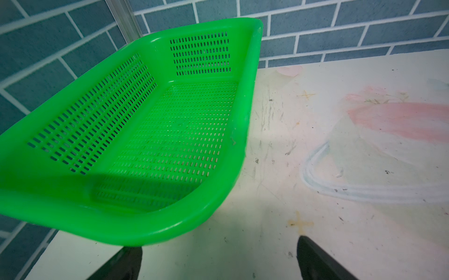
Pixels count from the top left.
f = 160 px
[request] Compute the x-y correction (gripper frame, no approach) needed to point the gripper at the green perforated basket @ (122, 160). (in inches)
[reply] 6.0 inches left, 1.5 inches down
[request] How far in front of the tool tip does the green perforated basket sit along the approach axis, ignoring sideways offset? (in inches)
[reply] About 6.3 inches
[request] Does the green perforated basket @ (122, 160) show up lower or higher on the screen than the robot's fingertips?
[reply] Higher
